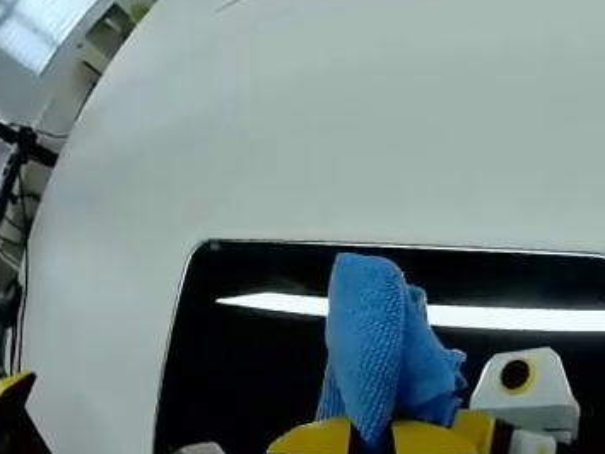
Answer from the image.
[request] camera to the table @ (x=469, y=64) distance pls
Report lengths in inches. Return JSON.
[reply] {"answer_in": 6.6}
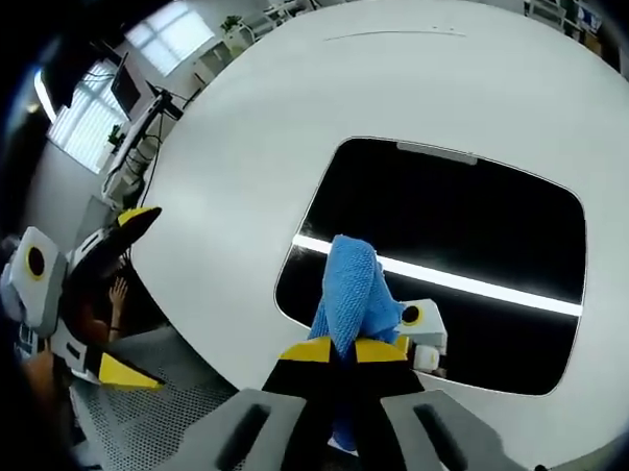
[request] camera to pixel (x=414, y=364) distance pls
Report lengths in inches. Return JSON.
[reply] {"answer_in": 3.9}
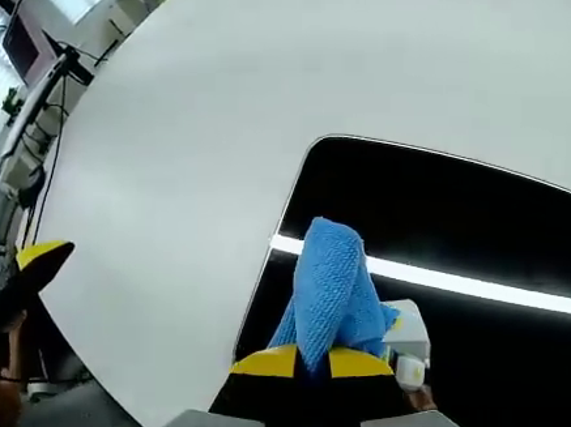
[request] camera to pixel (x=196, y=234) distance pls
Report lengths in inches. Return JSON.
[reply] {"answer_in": 7.4}
